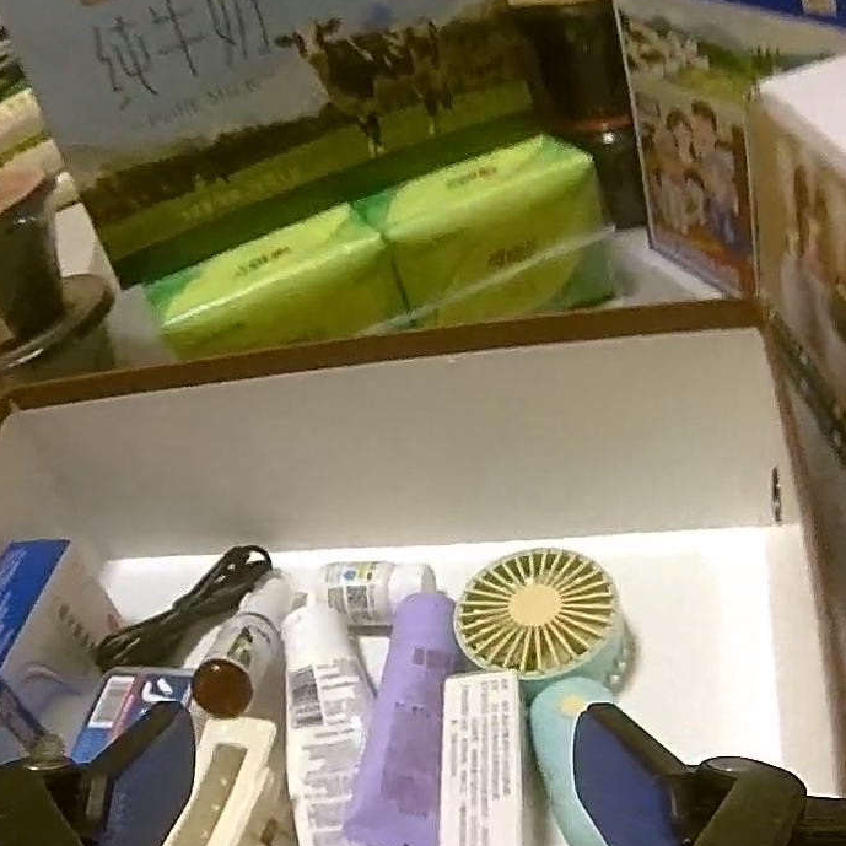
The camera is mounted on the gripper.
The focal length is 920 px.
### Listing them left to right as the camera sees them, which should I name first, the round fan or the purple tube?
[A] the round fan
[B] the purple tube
B

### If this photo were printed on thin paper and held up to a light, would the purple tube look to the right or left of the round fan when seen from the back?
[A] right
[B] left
A

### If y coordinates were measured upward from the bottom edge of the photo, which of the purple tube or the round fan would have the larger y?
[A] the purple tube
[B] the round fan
B

